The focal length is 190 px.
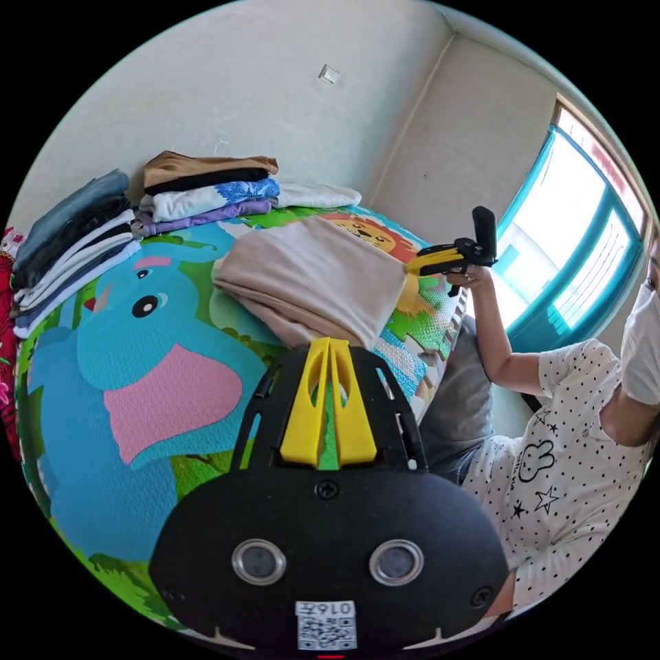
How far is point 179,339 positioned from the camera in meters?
0.198

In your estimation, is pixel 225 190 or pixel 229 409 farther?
pixel 225 190

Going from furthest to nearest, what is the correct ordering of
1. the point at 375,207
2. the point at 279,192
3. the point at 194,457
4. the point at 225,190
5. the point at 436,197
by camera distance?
the point at 375,207
the point at 436,197
the point at 279,192
the point at 225,190
the point at 194,457

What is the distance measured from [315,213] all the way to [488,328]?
0.649m

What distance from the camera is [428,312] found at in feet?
1.284

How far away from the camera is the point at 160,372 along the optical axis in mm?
167

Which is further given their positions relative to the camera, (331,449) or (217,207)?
(217,207)

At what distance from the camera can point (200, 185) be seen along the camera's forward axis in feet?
1.050

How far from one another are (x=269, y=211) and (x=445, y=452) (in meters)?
0.848

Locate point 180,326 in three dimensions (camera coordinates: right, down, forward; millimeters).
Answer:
(-198, -12, 209)

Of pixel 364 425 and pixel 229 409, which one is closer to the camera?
pixel 364 425

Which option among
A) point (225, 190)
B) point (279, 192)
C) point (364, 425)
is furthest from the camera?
point (279, 192)

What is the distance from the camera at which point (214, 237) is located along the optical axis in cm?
36.0

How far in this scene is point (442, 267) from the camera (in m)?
0.297

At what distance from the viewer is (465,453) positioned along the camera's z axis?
0.368 meters

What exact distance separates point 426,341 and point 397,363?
9.9cm

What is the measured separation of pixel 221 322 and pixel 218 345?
0.038m

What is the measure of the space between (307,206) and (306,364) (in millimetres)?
714

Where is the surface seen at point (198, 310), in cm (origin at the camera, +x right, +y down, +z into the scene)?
(-18.6, -3.4, 23.2)

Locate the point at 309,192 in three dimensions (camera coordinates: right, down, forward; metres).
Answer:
(-0.080, -0.532, 0.608)

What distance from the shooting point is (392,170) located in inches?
53.92

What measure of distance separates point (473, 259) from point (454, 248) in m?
0.044

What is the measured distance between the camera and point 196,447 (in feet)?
0.455
